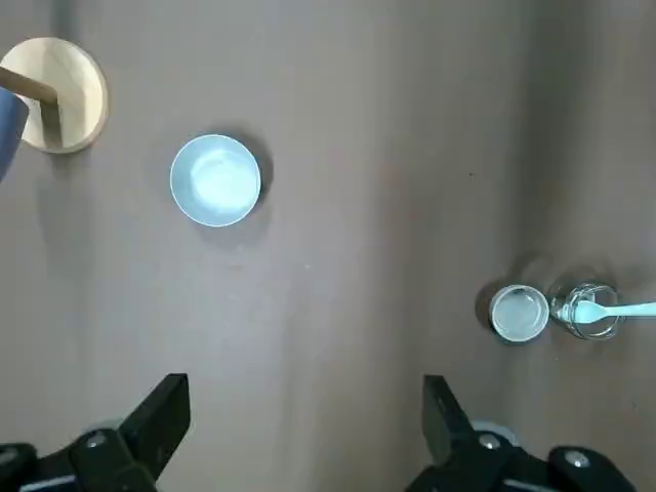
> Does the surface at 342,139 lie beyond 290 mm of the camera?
yes
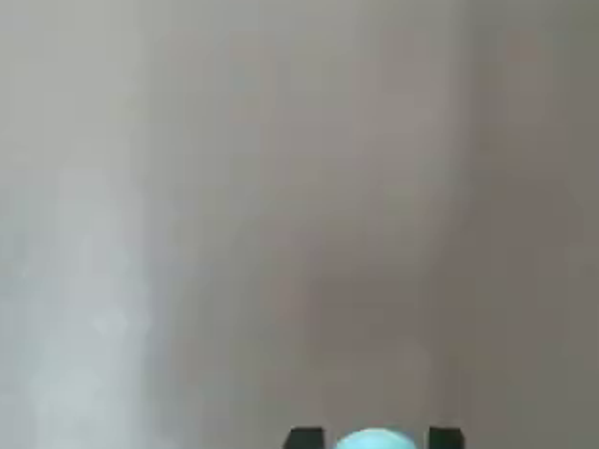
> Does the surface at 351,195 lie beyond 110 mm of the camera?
yes
